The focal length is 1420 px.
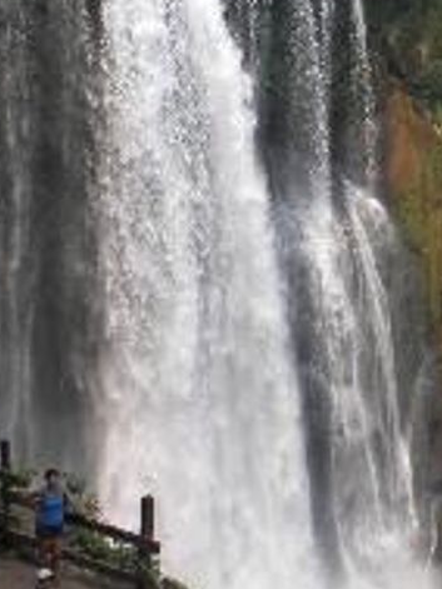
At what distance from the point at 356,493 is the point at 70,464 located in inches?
228

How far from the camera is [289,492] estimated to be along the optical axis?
76.5 ft

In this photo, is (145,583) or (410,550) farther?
(410,550)

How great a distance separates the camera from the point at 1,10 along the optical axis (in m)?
20.1

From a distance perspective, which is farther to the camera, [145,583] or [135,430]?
[135,430]

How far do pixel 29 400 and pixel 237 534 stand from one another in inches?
165

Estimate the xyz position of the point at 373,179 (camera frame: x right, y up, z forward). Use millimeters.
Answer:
(2836, 2136, 26356)

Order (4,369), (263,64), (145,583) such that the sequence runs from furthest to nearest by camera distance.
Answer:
(263,64)
(4,369)
(145,583)

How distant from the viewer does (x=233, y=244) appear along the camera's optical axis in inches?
902

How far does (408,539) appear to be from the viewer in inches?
983

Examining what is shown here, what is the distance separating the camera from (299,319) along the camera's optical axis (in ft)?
78.3

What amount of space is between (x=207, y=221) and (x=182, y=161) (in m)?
1.05

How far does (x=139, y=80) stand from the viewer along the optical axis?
21630mm

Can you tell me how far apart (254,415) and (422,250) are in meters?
5.27

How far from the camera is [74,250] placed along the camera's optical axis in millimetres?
20885

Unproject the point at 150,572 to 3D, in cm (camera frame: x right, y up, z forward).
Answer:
(-55, -216, 1139)

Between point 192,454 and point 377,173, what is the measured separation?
24.1 ft

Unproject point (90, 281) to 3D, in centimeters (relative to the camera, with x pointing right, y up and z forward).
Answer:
(-192, 19, 2100)

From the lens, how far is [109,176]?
2127 centimetres

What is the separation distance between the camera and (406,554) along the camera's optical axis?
24.8m

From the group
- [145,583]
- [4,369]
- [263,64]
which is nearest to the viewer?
[145,583]

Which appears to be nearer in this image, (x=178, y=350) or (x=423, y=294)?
(x=178, y=350)

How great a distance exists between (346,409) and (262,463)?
2.09m
